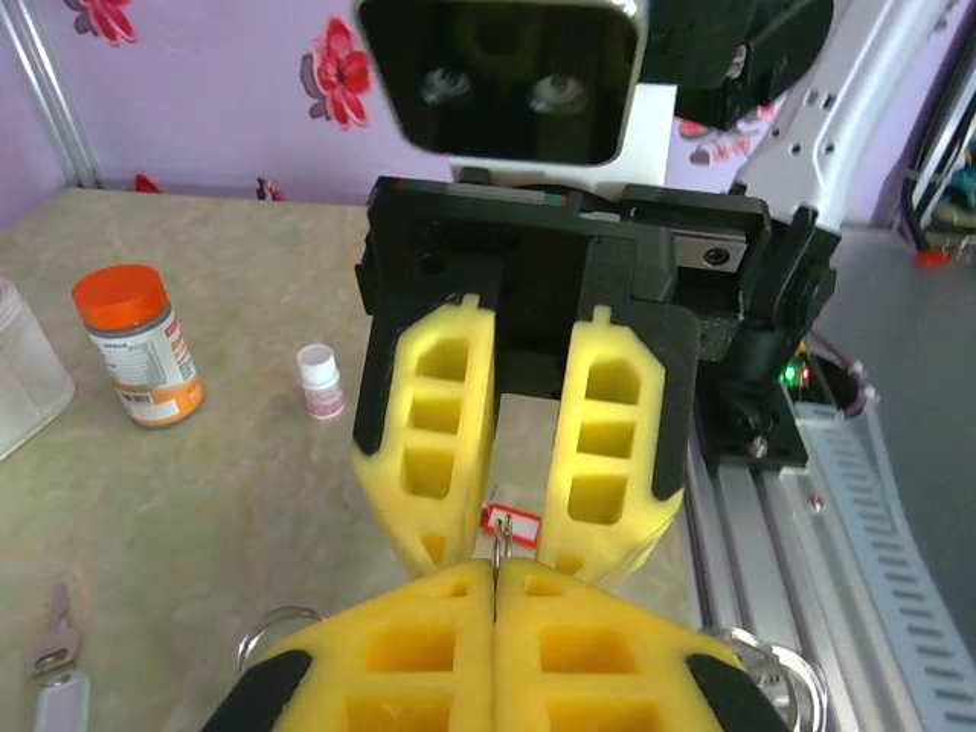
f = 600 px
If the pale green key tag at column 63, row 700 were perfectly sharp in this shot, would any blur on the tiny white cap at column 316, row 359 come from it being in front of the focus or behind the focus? behind the focus
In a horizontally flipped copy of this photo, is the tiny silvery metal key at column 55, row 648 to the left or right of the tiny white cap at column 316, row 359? right
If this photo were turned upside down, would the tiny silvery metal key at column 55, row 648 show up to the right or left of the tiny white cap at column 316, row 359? right
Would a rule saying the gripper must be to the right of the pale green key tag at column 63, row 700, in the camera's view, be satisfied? yes
